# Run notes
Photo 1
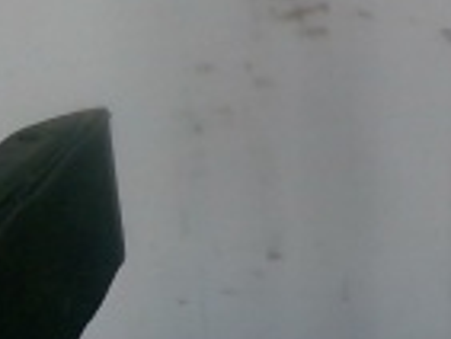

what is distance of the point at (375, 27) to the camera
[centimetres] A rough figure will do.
roughly 33cm
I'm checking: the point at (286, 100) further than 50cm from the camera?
no
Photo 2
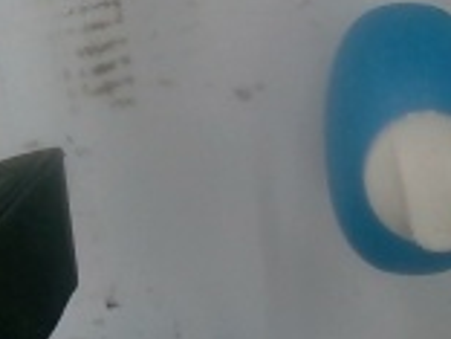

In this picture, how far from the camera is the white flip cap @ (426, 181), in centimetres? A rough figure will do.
roughly 15cm
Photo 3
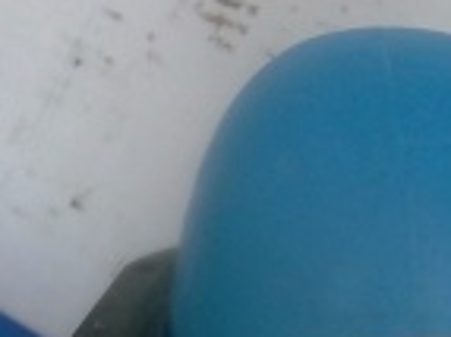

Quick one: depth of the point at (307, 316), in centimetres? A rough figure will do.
roughly 7cm
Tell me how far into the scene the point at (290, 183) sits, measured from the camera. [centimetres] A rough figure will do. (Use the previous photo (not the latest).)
roughly 35cm
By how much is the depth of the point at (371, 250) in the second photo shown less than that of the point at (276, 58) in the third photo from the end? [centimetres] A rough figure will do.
17cm
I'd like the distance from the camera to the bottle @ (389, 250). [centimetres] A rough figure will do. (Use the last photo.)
roughly 7cm
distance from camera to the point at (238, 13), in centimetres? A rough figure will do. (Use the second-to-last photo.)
roughly 34cm
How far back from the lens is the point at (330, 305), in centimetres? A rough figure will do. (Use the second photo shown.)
roughly 36cm
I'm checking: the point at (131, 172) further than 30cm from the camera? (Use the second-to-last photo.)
yes
